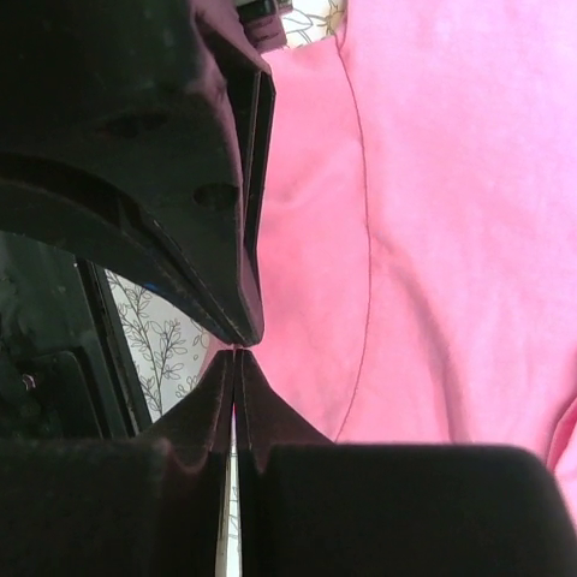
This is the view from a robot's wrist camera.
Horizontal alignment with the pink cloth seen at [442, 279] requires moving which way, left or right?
Going by the photo, right.
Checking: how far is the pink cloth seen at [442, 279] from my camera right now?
22.6 centimetres.
